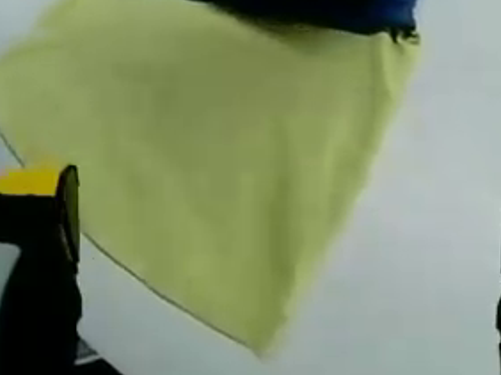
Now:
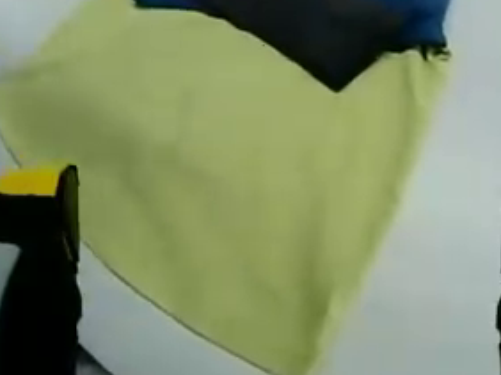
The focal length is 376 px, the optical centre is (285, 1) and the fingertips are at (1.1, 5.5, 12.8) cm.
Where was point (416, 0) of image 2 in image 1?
out of view
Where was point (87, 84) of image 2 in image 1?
[73, 63]
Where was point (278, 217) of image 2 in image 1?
[247, 189]
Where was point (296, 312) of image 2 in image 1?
[262, 282]
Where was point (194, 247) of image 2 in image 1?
[166, 215]
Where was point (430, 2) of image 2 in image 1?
out of view
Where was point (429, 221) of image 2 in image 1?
[393, 197]
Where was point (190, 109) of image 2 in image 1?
[169, 85]
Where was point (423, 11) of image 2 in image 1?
out of view
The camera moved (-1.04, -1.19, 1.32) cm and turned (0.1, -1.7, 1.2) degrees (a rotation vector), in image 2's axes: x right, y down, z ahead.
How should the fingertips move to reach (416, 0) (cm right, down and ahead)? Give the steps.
Same point in image 1: out of view, so can't triangulate
Depth by eye ≈ 29.4 cm
Right of the camera ≈ 10.7 cm
Down from the camera ≈ -0.1 cm
From the fingertips = (right, down, depth) − fingertips = (10.7, -0.1, 29.4) − (1.1, 5.5, 12.8) = (9.6, -5.6, 16.6) cm
Between the fingers? no
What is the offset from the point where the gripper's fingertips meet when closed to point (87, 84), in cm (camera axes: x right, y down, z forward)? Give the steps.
Same point in image 1: (73, 63)
Lens distortion: too large to triangulate
Depth by eye ≈ 28.3 cm
Right of the camera ≈ -16.8 cm
Down from the camera ≈ 7.0 cm
From the fingertips = (right, down, depth) − fingertips = (-16.8, 7.0, 28.3) − (1.1, 5.5, 12.8) = (-17.9, 1.5, 15.5) cm
Between the fingers? no
